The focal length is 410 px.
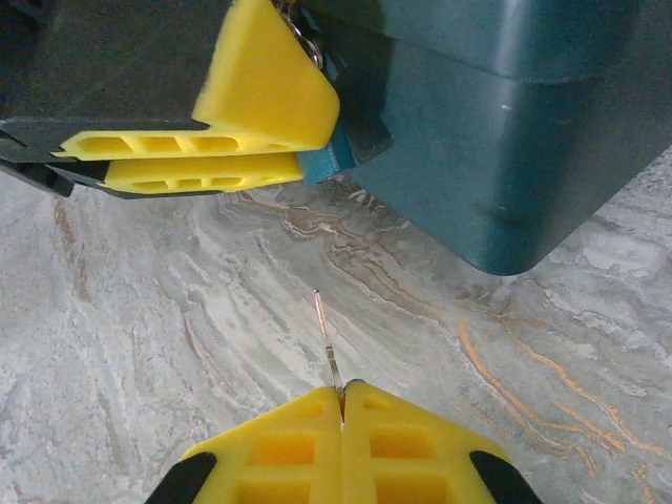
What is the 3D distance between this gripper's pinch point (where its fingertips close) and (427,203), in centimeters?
6.5

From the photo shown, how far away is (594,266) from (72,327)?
26.5cm

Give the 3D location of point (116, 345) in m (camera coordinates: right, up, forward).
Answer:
(-0.119, -0.051, 0.217)

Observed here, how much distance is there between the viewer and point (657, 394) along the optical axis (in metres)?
0.125

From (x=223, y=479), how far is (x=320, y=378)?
11.2 cm

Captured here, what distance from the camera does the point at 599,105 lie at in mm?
84

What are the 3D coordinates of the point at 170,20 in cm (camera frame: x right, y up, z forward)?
(-2.9, 4.0, 7.1)

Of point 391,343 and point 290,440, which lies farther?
point 391,343

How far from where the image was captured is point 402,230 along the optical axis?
182mm

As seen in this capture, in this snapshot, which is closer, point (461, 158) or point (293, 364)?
point (461, 158)

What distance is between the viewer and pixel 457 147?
3.97 inches

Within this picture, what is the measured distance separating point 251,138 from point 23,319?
25.1 centimetres

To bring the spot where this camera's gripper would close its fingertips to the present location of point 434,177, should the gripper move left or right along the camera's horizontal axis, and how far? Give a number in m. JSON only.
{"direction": "right", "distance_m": 0.026}

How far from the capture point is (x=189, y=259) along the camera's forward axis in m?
0.224

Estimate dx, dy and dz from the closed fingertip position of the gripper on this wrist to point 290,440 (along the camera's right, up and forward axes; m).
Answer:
(-0.009, 0.002, -0.022)

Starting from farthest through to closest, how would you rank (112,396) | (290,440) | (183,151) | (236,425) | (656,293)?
(112,396), (236,425), (656,293), (183,151), (290,440)

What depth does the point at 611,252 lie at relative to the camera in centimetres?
14.6

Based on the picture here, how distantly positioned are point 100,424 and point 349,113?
0.190 m

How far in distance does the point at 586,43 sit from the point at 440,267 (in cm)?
10.6

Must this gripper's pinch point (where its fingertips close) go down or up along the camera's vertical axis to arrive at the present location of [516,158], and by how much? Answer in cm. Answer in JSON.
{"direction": "up", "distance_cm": 5.6}

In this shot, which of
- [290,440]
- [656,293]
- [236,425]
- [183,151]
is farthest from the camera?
[236,425]

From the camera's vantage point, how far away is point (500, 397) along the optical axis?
0.462ft

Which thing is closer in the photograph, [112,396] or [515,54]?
[515,54]

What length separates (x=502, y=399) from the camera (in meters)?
0.140

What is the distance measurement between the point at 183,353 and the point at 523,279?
157 mm

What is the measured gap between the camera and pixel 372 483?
5.7cm

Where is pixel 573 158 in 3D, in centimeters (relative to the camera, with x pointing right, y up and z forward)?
(5.3, 2.1, 9.2)
